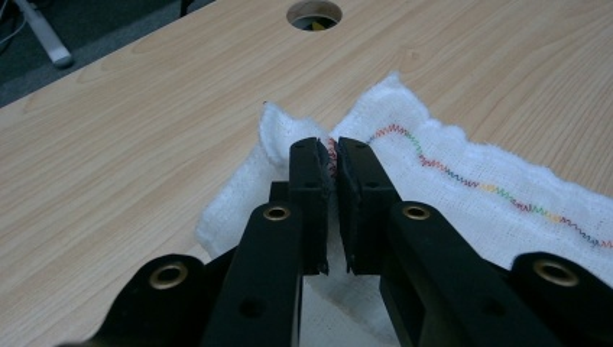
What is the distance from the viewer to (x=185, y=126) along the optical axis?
0.212 m

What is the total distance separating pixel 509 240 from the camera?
16.5cm

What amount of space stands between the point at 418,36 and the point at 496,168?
0.132 metres

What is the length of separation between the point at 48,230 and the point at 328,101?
7.34 inches

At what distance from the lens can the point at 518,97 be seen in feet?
0.719

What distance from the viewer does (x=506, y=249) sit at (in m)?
0.162

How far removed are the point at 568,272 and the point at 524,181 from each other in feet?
0.479

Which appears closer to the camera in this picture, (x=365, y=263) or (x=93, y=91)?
(x=365, y=263)

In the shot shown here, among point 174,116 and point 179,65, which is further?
point 179,65

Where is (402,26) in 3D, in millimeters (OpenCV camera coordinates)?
(83, -125, 265)

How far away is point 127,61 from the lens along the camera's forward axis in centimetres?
24.9

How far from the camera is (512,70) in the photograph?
234 mm

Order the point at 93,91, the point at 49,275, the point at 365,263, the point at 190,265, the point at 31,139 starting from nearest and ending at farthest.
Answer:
1. the point at 190,265
2. the point at 365,263
3. the point at 49,275
4. the point at 31,139
5. the point at 93,91

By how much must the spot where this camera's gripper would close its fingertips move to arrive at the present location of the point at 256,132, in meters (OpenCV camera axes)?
(-0.043, -0.034, 0.095)

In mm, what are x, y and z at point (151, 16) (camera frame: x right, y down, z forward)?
(-693, -704, 1398)

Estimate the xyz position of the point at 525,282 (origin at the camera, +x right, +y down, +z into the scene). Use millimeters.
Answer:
(41, 20, 58)

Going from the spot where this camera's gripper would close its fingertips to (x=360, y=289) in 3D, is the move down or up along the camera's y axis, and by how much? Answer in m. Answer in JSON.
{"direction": "down", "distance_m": 0.032}

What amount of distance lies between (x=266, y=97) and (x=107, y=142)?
110 millimetres

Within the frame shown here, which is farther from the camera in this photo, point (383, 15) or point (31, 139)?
point (383, 15)

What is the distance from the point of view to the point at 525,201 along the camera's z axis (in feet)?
0.576

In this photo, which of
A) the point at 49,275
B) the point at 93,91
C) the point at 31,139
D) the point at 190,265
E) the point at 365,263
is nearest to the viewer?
the point at 190,265

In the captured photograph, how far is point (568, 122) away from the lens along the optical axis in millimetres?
207

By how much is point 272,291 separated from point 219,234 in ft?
0.327

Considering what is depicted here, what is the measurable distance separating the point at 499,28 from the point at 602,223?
0.177 metres

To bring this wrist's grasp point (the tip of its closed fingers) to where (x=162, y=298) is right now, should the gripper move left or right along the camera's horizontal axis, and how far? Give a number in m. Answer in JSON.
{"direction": "left", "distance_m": 0.036}

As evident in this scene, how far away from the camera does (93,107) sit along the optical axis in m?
0.223

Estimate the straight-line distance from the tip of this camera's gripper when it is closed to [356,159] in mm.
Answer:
19
